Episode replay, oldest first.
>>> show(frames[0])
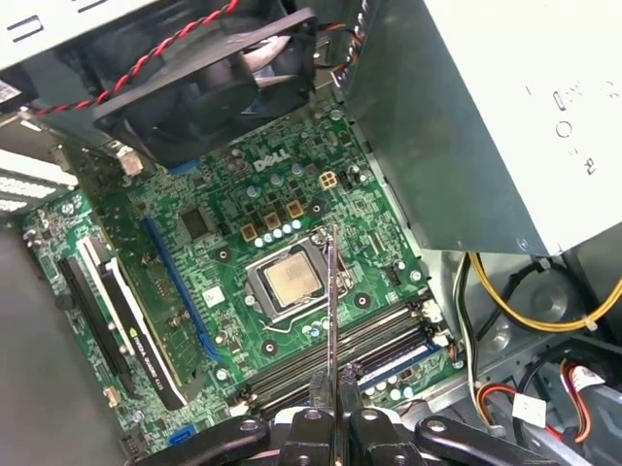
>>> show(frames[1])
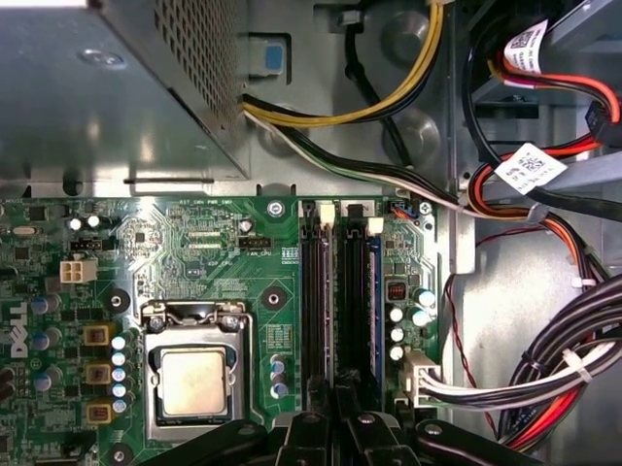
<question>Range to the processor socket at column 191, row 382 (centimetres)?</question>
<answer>The camera is 18.0 cm from the processor socket at column 191, row 382.</answer>
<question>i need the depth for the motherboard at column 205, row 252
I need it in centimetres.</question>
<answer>Roughly 18.5 cm.</answer>
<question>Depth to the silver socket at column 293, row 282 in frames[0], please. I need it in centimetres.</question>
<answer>Its depth is about 27.4 cm.</answer>
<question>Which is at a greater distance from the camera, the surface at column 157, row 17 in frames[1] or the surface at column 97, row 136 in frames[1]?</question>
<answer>Farther: the surface at column 97, row 136 in frames[1]</answer>
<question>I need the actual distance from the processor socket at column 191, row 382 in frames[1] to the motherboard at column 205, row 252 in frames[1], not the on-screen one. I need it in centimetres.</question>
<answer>Somewhere around 6.1 cm.</answer>
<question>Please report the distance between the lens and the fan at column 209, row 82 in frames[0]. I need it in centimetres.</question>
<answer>16.4 cm, roughly.</answer>
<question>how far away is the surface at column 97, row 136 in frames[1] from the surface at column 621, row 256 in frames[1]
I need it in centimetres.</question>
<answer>~18.4 cm</answer>
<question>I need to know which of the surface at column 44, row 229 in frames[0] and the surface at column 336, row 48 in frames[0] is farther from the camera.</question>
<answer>I'd go with the surface at column 44, row 229 in frames[0].</answer>
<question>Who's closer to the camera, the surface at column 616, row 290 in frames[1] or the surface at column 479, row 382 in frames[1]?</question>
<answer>the surface at column 616, row 290 in frames[1]</answer>
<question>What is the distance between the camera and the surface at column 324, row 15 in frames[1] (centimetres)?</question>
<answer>The camera is 19.7 cm from the surface at column 324, row 15 in frames[1].</answer>
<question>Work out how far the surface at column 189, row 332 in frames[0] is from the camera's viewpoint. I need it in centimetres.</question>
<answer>The camera is 24.9 cm from the surface at column 189, row 332 in frames[0].</answer>
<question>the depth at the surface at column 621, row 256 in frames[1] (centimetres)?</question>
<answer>The depth is 14.5 cm.</answer>
